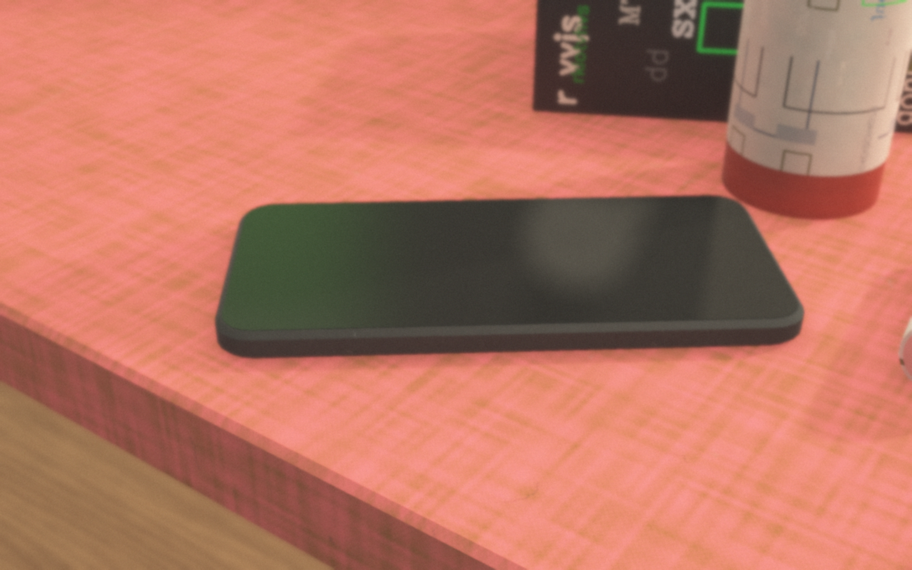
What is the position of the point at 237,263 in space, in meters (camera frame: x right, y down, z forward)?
(-0.059, -0.006, 0.309)

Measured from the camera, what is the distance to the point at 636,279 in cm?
30.1

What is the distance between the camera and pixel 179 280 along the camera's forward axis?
0.317 meters

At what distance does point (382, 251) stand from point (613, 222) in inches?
2.69

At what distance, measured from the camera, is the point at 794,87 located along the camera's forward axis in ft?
1.082

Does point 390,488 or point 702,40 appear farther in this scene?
point 702,40

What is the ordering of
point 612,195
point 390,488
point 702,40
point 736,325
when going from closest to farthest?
point 390,488 → point 736,325 → point 612,195 → point 702,40

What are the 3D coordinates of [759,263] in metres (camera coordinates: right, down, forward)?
(0.083, -0.006, 0.309)

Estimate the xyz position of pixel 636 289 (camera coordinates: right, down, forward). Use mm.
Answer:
(47, 1, 297)

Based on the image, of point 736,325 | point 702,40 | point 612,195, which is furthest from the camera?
point 702,40

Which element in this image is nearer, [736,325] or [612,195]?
[736,325]

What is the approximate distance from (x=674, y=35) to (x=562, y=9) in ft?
0.132

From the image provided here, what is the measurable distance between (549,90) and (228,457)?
0.206 metres

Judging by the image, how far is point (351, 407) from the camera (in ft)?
0.876

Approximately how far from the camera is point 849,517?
235 millimetres

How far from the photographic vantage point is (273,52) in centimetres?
47.7

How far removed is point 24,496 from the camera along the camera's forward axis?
1.508m

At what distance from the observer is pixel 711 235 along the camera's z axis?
0.323 meters

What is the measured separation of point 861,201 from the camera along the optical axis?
1.146 feet

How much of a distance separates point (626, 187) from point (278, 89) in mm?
151

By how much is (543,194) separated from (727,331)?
9.7 centimetres

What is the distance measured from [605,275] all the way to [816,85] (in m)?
0.088

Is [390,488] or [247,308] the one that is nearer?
[390,488]
